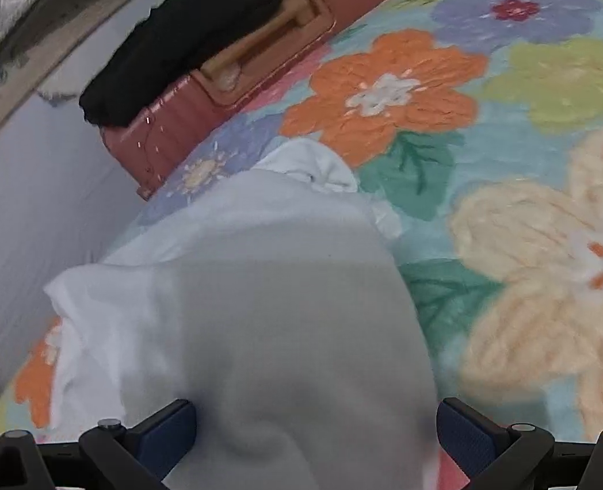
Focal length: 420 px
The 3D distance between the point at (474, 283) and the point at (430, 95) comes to 160 mm.
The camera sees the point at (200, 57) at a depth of 435 mm.
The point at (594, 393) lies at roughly 126 mm from the camera.
